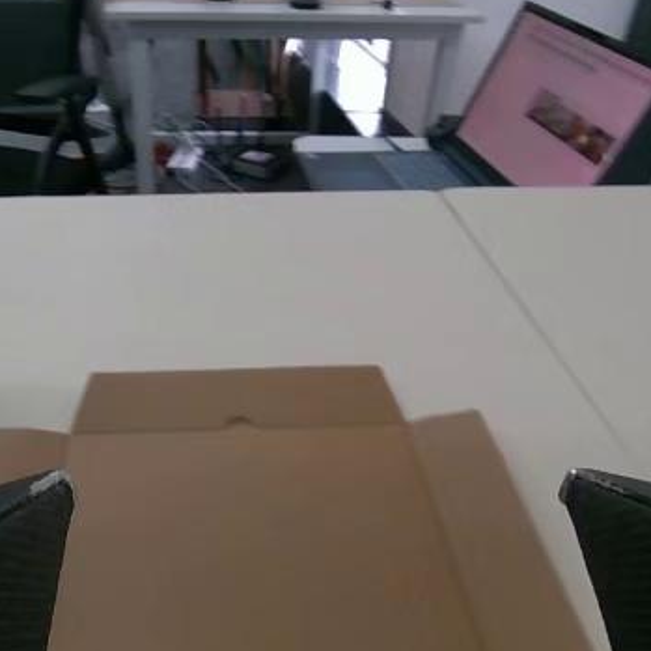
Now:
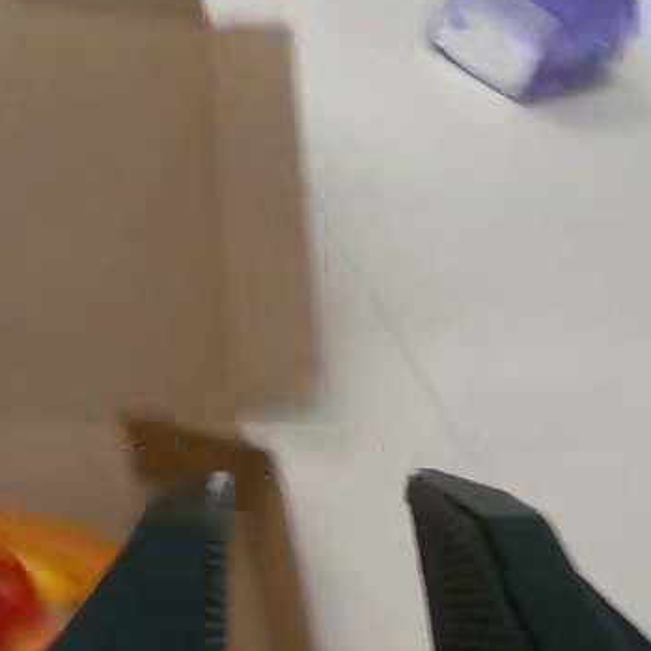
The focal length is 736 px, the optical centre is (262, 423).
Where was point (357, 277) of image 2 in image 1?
out of view
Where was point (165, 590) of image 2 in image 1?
on the gripper
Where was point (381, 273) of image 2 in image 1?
out of view
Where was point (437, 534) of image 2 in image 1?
on the gripper
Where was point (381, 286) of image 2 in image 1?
out of view
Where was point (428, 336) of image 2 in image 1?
out of view
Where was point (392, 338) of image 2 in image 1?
out of view
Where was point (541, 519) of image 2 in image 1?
on the gripper
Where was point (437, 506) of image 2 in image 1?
on the gripper
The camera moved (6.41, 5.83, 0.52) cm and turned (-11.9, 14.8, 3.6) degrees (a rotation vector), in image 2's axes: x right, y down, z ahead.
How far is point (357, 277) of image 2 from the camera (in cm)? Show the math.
In image 1: out of view, so can't triangulate
Depth by eye ≈ 37.7 cm
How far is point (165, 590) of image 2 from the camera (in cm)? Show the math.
In image 1: it moves with the camera, so can't triangulate
Depth by eye ≈ 6.8 cm
